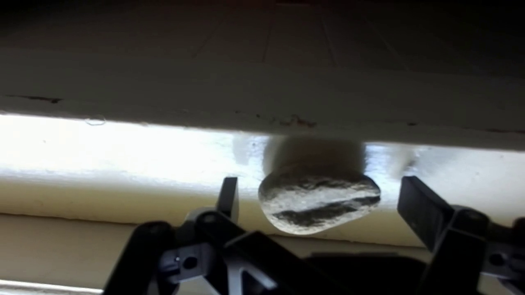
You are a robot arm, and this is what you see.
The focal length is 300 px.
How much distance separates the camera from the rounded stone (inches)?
5.6
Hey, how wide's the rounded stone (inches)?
1.3
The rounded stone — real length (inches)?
2.2
